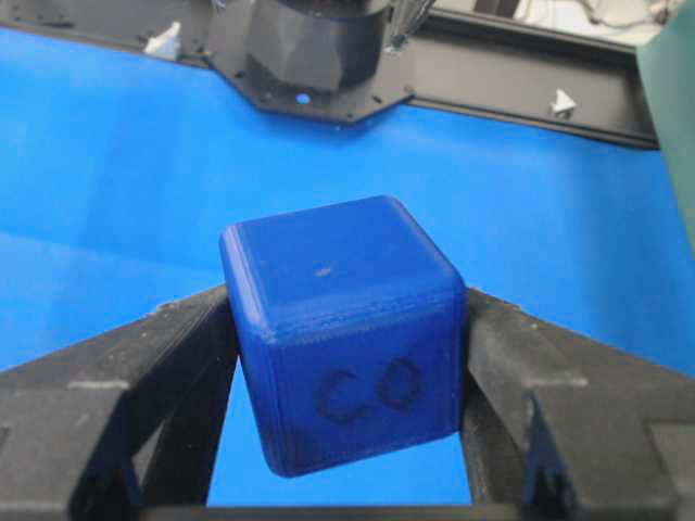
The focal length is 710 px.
- How wide do my fingers need to spread to hold the blue block (centimetres)? Round it. Reply in plain English.
- Around 4 cm, I'd say.
